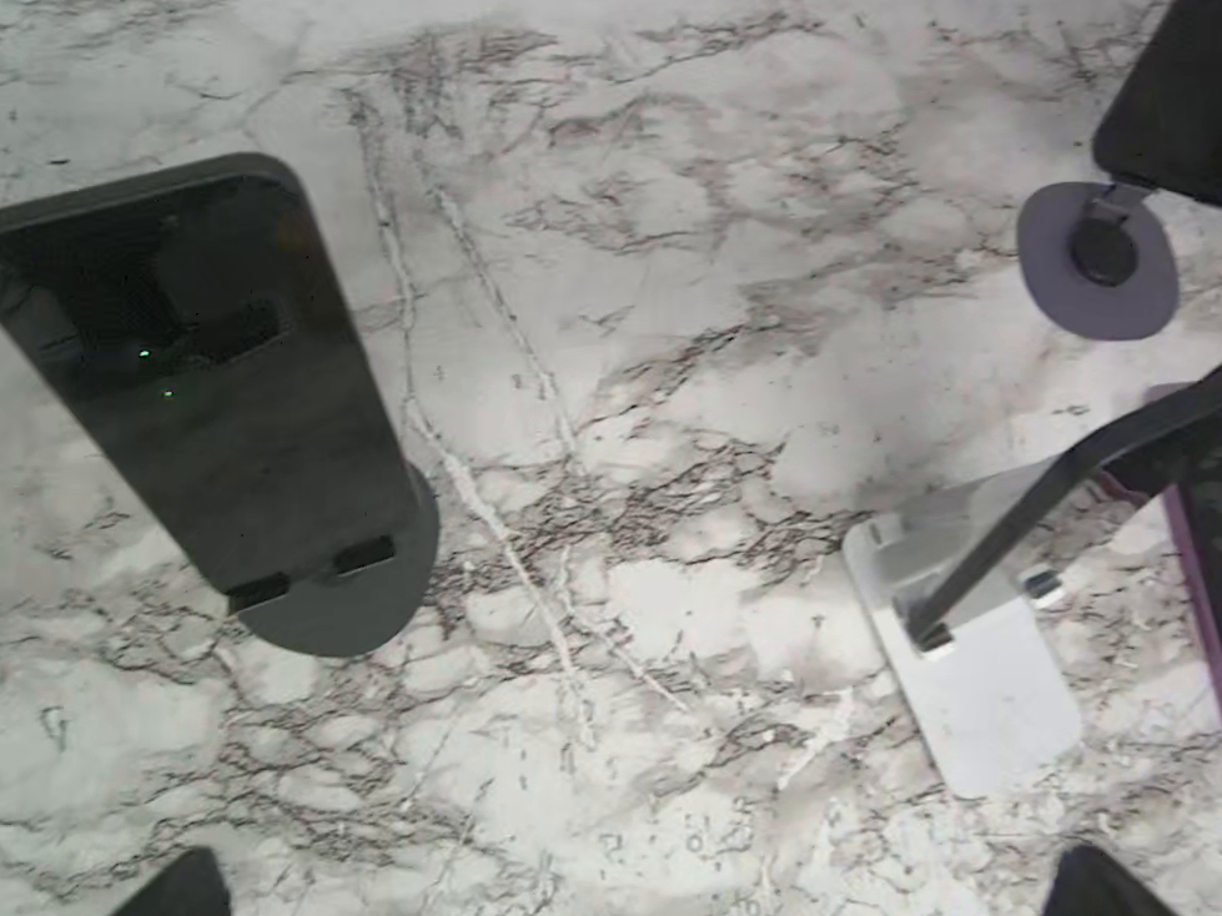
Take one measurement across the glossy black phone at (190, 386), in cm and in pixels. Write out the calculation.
Real span ≈ 7.1 cm
Opposite edges: (85, 427), (352, 325)
Span in pixels = sqrt((352 - 85)^2 + (427 - 325)^2) = 286 px
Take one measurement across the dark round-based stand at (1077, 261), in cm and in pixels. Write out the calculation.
Real span ≈ 8.1 cm
Opposite edges: (1019, 261), (1173, 261)
Span in pixels = 1173 - 1019 = 154 px
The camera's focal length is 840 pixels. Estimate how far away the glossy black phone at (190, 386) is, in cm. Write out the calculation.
Depth = focal length * real span / span in pixels = 840 * 7.1 / 286 = 20.9 cm
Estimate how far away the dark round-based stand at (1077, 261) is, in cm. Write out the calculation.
Depth = focal length * real span / span in pixels = 840 * 8.1 / 154 = 44.2 cm
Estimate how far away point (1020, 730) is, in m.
0.341
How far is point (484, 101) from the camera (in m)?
0.412
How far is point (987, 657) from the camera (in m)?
0.348
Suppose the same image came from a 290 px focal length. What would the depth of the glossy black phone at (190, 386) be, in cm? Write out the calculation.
Depth = focal length * real span / span in pixels = 290 * 7.1 / 286 = 7.2 cm
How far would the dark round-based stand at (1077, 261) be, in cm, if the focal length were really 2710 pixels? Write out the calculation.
Depth = focal length * real span / span in pixels = 2710 * 8.1 / 154 = 142.5 cm
